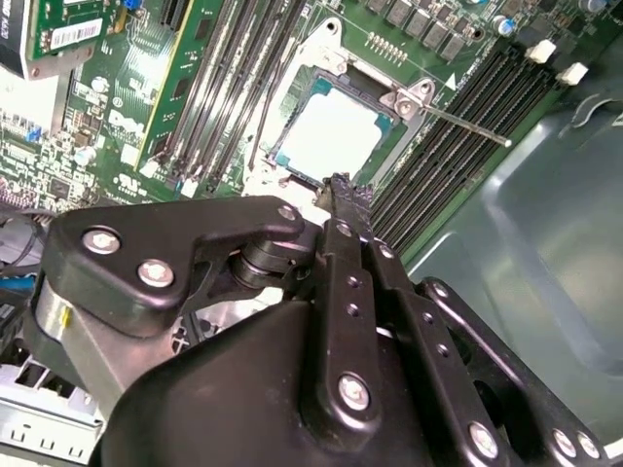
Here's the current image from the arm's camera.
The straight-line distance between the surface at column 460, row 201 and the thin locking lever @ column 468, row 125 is 8 centimetres.
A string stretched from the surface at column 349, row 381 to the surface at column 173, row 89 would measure 16 centimetres.
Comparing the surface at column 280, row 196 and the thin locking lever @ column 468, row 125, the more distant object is the surface at column 280, row 196.
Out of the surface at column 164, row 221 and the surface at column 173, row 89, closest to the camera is the surface at column 164, row 221.
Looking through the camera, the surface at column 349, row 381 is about 6 centimetres away.
